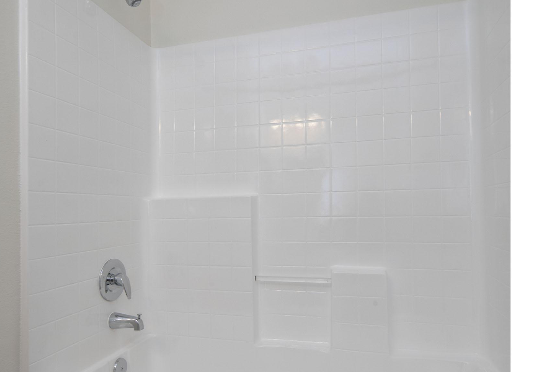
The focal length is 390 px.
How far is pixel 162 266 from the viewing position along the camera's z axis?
6.36ft

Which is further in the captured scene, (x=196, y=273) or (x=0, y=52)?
(x=196, y=273)

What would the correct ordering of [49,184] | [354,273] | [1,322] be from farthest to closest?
[354,273] > [49,184] > [1,322]

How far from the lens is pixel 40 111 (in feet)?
4.27

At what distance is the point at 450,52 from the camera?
1.78 m

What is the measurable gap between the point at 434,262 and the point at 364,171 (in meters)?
0.50

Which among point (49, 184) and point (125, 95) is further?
point (125, 95)

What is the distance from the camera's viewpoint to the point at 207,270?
74.5 inches

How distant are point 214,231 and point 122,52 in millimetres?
964

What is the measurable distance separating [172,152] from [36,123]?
82cm

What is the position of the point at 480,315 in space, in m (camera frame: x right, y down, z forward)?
(0.84, 0.54, 1.67)

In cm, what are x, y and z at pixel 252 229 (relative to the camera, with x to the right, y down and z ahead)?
(-13, 21, 186)

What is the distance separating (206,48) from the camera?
205 centimetres

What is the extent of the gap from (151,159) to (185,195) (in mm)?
263

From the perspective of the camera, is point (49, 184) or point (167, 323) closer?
point (49, 184)

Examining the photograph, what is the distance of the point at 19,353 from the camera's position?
1173mm

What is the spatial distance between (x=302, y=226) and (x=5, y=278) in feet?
3.96

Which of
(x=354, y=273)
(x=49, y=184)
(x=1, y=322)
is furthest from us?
(x=354, y=273)

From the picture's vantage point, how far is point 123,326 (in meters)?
1.59

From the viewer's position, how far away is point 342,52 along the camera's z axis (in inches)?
74.2

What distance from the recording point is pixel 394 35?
1835mm

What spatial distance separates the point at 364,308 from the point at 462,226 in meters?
0.55

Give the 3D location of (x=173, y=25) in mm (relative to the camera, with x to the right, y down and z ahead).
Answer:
(-566, -856, 2093)
